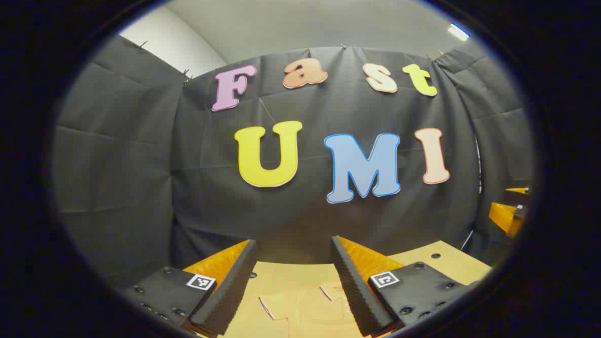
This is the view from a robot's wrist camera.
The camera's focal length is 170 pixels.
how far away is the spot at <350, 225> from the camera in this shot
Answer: approx. 73 centimetres
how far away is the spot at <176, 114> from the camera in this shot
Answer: approx. 101 centimetres
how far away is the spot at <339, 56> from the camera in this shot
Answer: approx. 92 centimetres
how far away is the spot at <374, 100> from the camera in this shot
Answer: approx. 80 centimetres
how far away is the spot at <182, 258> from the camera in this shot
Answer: approx. 74 centimetres
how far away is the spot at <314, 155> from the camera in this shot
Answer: approx. 80 centimetres
